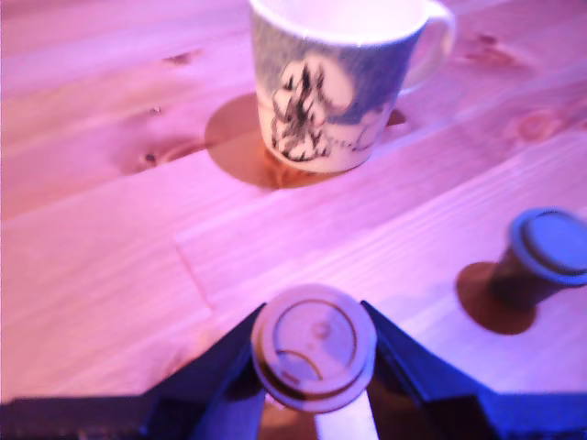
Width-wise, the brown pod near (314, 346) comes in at 1 inch.
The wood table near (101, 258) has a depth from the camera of 8 inches.
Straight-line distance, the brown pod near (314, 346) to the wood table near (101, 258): 5 inches.
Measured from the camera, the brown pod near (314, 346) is 4 inches away.
